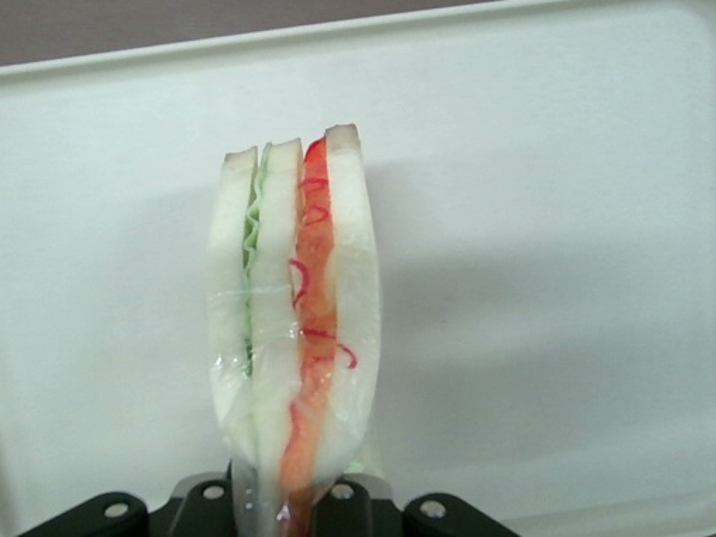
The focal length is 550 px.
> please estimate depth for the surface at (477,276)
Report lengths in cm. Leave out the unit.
26.1
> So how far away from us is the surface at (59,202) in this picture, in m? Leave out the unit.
0.240
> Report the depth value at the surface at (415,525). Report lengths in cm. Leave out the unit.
10.9
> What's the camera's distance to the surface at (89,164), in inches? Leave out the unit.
9.4
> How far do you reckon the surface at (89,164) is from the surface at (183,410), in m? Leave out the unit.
0.122
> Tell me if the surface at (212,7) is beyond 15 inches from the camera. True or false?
False.
